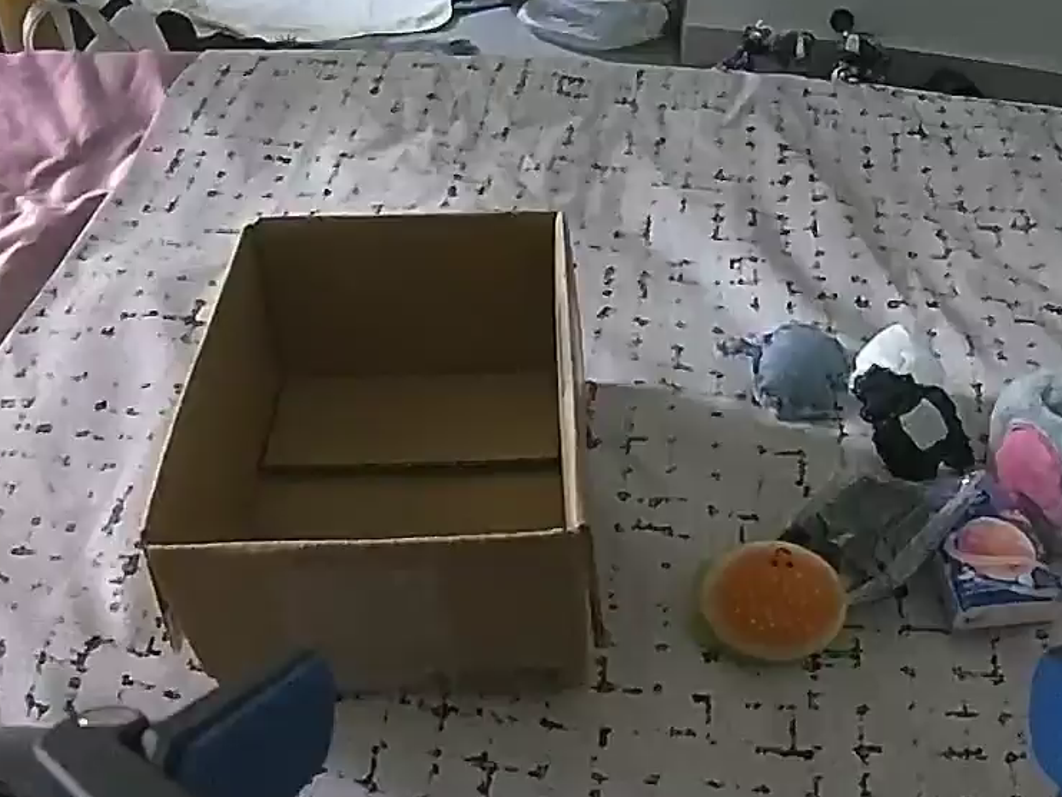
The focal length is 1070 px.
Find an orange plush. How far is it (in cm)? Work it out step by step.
Position in the image: (772, 601)
Endpoints: (696, 603), (848, 603)
Span in pixels = 848 − 696 = 152 px
Physical span ≈ 6.1 cm
Distance from the camera = focal length × physical span ÷ span in pixels = 1070 × 6.1 ÷ 152 = 42.9 cm
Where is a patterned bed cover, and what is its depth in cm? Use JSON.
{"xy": [986, 248], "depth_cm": 66.9}
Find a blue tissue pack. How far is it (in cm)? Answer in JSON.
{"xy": [1001, 570], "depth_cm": 43.7}
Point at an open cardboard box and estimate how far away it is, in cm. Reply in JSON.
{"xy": [377, 577], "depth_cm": 33.8}
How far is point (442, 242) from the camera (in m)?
0.480
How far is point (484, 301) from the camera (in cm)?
50.3
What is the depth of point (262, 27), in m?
1.679
